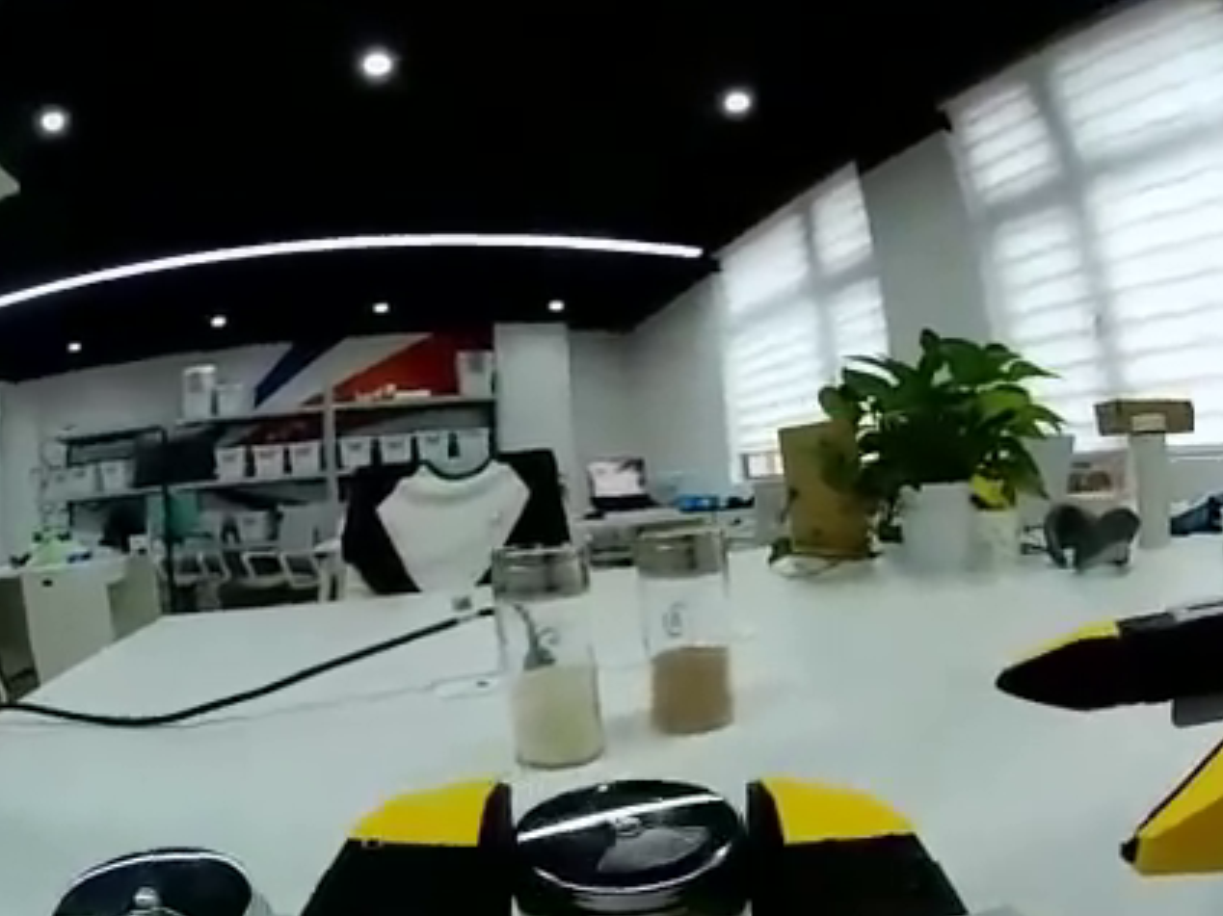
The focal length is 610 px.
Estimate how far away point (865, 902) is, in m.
0.06
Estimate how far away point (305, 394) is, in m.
4.69
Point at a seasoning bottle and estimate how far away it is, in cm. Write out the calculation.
Position in the image: (542, 582)
Edge pixels: (502, 661), (591, 653)
Apparent size = sqrt((591 - 502)^2 + (661 - 653)^2) = 89 px
Real size: about 4.9 cm
Distance = focal length * real size / apparent size = 610 * 4.9 / 89 = 33.6 cm
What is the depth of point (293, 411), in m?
4.49
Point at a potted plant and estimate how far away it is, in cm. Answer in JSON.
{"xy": [941, 423], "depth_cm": 78.9}
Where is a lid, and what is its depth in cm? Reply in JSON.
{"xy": [637, 848], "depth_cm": 9.4}
